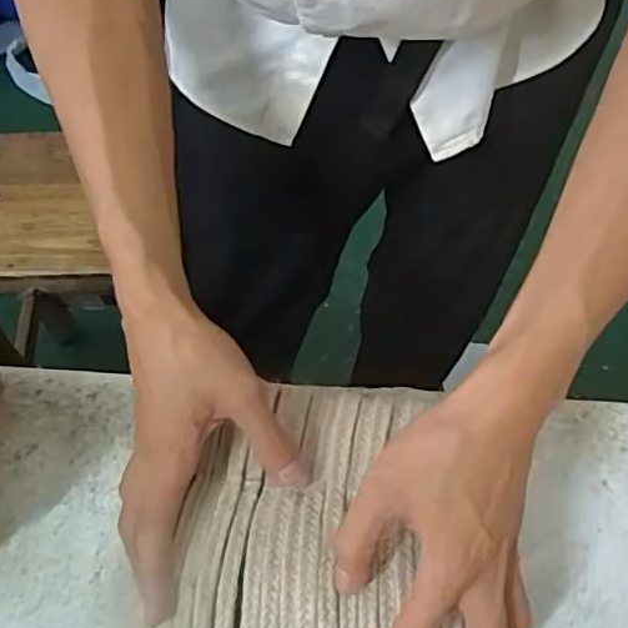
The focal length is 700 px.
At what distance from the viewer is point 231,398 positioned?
0.378 m

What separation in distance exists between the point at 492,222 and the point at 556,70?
0.508 ft

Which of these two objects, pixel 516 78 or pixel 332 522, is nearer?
pixel 332 522

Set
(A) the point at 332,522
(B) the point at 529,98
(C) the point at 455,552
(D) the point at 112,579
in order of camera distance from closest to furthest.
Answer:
(C) the point at 455,552, (A) the point at 332,522, (D) the point at 112,579, (B) the point at 529,98

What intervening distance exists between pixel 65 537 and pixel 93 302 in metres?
0.476

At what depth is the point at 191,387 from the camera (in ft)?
1.231

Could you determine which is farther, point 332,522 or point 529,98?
point 529,98

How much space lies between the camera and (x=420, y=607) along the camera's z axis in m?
0.321

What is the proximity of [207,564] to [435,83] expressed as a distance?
1.114 ft

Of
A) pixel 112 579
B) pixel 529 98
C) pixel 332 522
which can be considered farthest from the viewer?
pixel 529 98

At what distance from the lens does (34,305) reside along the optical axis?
1099 mm

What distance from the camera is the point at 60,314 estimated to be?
47.50 inches

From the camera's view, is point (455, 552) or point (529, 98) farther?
point (529, 98)

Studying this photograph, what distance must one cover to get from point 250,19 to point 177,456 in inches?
11.99

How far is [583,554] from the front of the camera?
441 millimetres

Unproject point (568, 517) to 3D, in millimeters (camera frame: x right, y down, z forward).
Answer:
(165, 134, 454)

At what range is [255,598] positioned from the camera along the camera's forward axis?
0.358 meters

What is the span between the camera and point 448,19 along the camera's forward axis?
36.8cm

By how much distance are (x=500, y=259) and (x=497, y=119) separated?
18.0 centimetres

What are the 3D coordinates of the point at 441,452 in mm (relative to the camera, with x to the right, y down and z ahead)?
(59, 67, 329)

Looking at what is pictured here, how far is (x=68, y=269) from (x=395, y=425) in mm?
501

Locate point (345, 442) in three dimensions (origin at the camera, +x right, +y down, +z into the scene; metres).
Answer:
(0.018, 0.079, 0.420)

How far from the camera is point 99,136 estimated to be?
15.23 inches
